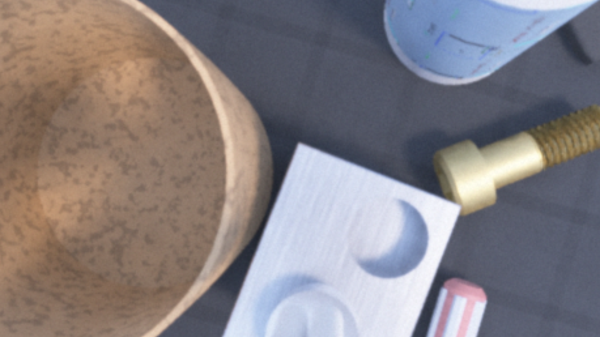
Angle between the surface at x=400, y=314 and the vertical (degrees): 90
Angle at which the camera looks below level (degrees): 84
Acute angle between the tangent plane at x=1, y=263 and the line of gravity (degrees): 3
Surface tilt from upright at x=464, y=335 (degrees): 82
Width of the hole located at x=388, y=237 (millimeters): 28
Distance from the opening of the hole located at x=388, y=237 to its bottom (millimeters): 13
